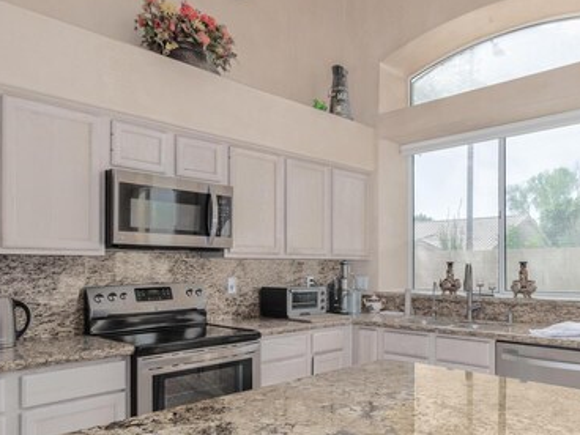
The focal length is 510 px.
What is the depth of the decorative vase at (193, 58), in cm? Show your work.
Opposite edges: (166, 54), (220, 73)
Physical size ≈ 35.6 cm
Size in pixels = √((220 - 166)² + (73 - 54)²) = 57 px
Depth = focal length × physical size / size in pixels = 510 × 35.6 / 57 = 318.5 cm
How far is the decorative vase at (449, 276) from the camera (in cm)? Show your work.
Opposite edges: (454, 261), (443, 293)
Physical size ≈ 26.6 cm
Size in pixels = √((454 - 443)² + (293 - 261)²) = 34 px
Depth = focal length × physical size / size in pixels = 510 × 26.6 / 34 = 399.0 cm
